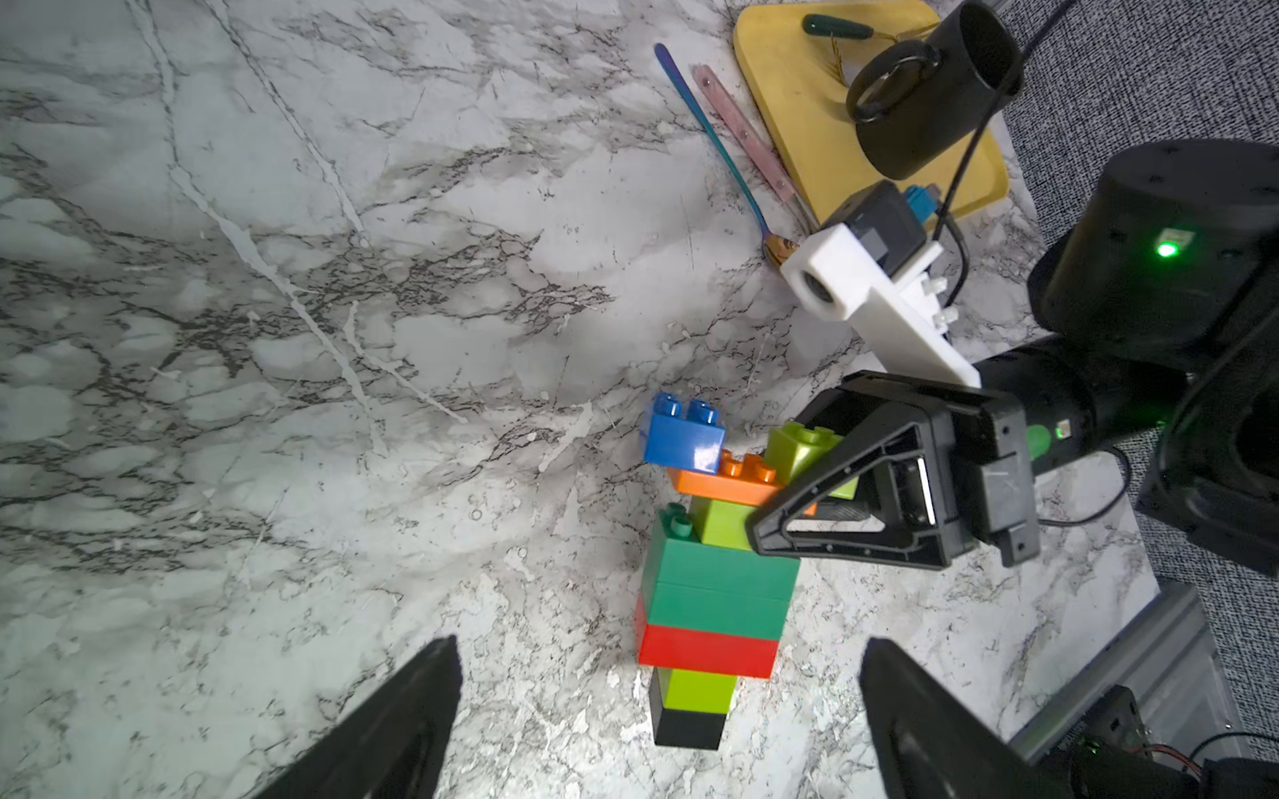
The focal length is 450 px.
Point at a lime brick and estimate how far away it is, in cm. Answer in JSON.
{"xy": [803, 450], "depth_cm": 18.3}
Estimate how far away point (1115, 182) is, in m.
0.15
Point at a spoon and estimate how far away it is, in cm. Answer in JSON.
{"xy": [713, 138], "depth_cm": 32.8}
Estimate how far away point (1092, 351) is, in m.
0.19
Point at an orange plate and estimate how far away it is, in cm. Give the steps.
Position in the image: (727, 484)
Edges: (720, 499), (728, 451)
Size in pixels = √((728 − 720)² + (499 − 451)²) = 49 px
Real size ≈ 2.0 cm
Depth = focal length × real size ÷ size in pixels = 450 × 2.0 ÷ 49 = 18.4 cm
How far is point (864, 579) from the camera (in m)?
0.32
